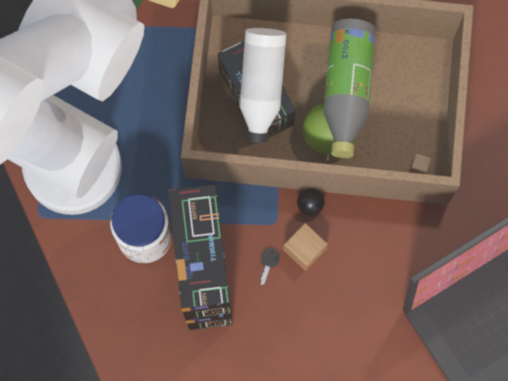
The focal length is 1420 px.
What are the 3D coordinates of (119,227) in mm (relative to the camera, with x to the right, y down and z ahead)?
(-181, 50, 1911)

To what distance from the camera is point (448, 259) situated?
5.983ft

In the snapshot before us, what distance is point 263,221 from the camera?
80.37 inches

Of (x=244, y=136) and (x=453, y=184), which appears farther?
(x=244, y=136)

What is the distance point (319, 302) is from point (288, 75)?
33.8 cm

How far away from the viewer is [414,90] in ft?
6.828

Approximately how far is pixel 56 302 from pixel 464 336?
3.358 feet

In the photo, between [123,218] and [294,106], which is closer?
[123,218]

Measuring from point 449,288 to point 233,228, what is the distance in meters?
0.318

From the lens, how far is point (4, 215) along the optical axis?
2.798 meters

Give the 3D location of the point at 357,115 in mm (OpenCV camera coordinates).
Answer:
(141, -102, 1937)

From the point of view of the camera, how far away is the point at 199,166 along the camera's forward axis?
1.978 metres

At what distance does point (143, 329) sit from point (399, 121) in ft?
1.561

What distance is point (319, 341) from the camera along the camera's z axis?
2.004m

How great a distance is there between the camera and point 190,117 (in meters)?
1.951

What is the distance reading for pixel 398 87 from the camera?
2.082 m
